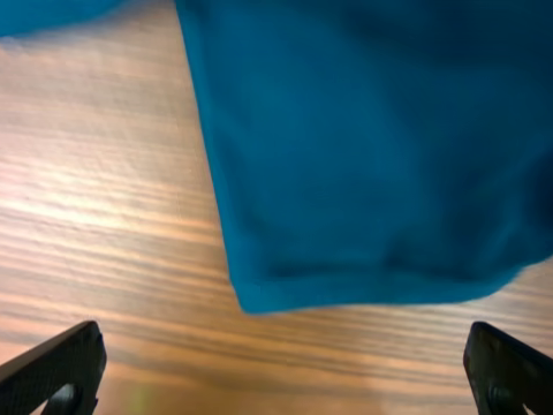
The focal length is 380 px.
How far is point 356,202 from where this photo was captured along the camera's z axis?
170 mm

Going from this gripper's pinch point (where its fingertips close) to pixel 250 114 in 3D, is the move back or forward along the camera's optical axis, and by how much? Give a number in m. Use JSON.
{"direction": "forward", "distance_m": 0.061}

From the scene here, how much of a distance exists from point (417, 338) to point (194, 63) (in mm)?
209

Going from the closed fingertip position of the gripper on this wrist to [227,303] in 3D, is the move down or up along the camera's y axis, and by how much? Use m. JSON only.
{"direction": "down", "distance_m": 0.022}

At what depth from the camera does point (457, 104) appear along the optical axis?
0.508 ft

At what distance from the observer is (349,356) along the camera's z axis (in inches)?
9.67

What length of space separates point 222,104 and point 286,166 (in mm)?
37

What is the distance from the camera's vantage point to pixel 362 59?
146 millimetres

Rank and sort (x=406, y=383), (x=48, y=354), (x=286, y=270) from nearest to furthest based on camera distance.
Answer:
(x=48, y=354) → (x=286, y=270) → (x=406, y=383)

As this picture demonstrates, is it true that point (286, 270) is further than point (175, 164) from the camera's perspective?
Yes

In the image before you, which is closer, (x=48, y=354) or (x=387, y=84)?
(x=48, y=354)

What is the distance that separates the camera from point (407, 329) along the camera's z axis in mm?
235

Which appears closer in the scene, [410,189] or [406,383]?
[410,189]

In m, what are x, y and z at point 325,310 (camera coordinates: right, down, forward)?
(0.030, 0.062, 0.224)

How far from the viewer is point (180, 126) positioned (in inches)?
6.46

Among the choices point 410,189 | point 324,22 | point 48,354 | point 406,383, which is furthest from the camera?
point 406,383

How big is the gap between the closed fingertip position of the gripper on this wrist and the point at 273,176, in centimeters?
8.3

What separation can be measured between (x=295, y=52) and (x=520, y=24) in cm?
9.1

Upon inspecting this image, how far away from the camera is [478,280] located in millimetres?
209

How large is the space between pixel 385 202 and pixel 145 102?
0.11 meters

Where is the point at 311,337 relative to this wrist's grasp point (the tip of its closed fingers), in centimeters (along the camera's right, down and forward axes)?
(2.0, 4.8, 13.9)

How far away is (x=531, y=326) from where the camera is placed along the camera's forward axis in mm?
239

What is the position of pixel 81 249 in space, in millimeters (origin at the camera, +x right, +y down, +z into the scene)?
(-100, 22, 194)

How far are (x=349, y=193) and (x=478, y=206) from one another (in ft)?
0.23

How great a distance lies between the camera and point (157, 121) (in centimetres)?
16.3

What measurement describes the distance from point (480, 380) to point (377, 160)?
0.10 meters

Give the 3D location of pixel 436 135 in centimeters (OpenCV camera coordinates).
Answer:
(7.0, -3.1, 16.0)
